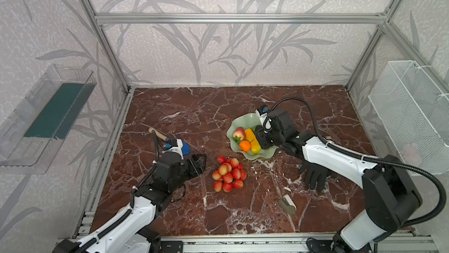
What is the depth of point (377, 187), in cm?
45.2
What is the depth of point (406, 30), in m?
0.892
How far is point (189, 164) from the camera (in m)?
0.761
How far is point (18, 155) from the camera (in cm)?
62.2
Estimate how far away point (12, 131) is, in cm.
62.2
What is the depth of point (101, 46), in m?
1.036
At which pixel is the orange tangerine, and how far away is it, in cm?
(244, 145), 97.5 cm
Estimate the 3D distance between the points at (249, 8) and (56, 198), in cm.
98.1
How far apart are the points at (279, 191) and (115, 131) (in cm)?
78.4
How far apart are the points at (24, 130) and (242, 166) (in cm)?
71.0
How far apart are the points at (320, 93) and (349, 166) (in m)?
0.763
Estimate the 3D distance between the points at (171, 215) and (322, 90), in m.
0.941
